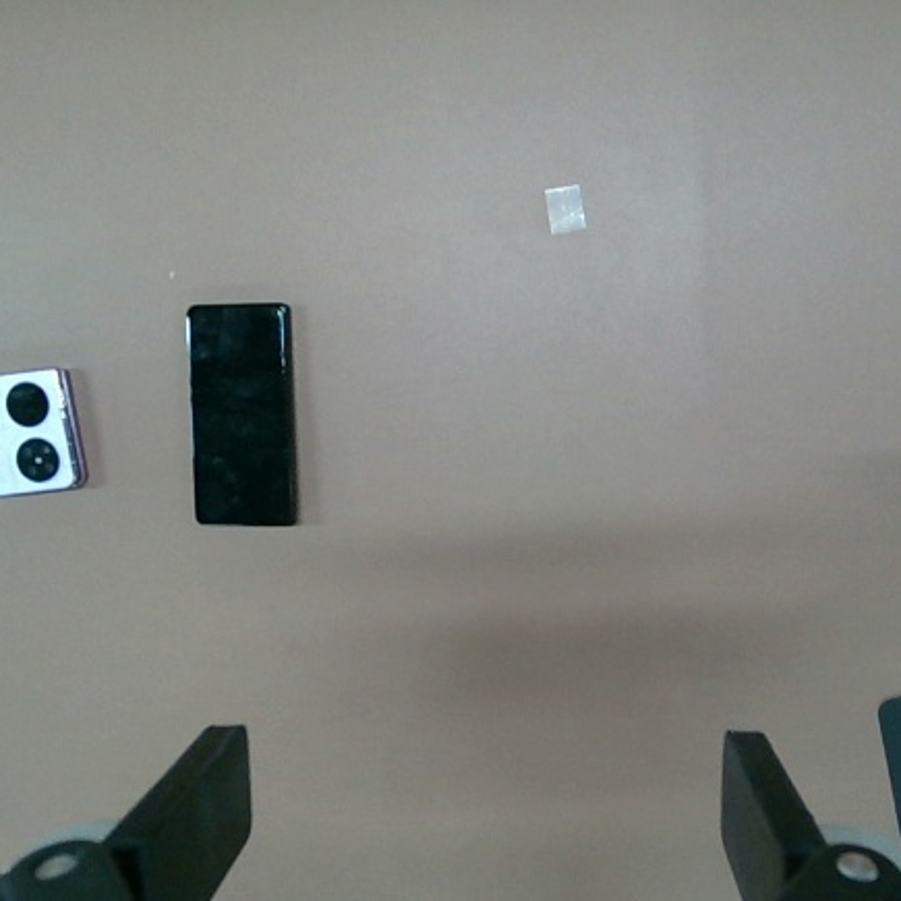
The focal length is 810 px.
- I need to know whether the slim black phone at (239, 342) is too wide for fingers that open to 20 cm. Is it?
- no
- which direction does the slim black phone have to move sideways to be centered in the pic?
- right
